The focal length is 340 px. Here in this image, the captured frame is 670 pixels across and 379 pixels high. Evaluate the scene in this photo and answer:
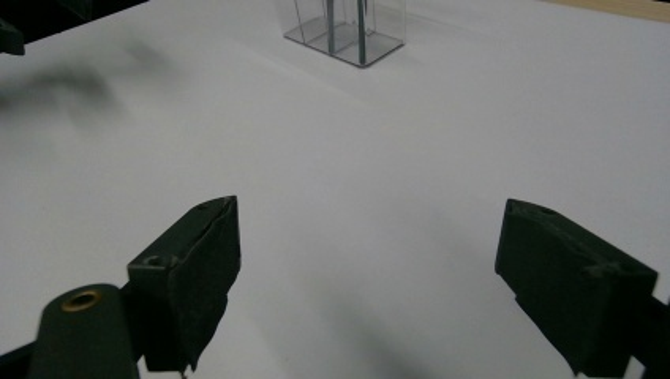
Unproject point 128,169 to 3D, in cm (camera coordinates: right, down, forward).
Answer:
(-15.8, -1.5, 26.2)

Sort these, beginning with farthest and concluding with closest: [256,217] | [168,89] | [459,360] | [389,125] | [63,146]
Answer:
[168,89] → [63,146] → [389,125] → [256,217] → [459,360]

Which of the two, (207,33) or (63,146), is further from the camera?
(207,33)

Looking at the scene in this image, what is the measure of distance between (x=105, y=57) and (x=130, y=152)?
222 mm

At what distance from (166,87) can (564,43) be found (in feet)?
1.201

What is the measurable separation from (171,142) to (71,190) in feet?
0.259

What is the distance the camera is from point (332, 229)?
0.194m

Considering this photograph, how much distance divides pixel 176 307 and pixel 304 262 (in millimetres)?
120

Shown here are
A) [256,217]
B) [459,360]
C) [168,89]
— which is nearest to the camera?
[459,360]

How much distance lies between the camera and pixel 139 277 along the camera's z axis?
63mm

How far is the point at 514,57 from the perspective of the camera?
28.3 centimetres

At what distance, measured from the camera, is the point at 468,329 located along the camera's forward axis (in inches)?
5.83

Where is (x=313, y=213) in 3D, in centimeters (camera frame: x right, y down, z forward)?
(-1.2, 1.4, 20.3)

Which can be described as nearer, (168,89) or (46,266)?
(46,266)

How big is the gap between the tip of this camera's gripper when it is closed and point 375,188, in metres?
0.098

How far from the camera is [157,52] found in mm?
402

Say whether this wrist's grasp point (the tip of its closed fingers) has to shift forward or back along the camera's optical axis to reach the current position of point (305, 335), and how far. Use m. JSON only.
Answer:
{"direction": "forward", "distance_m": 0.045}

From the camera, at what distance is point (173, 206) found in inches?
8.93

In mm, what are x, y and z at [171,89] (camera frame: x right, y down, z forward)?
(-161, -99, 336)

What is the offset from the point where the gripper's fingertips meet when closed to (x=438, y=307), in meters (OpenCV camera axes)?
(0.038, 0.047, 0.044)

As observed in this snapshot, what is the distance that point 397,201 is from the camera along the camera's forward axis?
200mm

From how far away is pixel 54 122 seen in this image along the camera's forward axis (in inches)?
13.05

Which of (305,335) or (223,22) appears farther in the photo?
(223,22)

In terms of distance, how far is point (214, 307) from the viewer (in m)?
0.078

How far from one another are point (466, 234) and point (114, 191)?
0.238m

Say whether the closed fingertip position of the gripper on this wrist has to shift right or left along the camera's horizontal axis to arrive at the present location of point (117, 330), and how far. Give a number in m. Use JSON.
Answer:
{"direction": "left", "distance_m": 0.043}
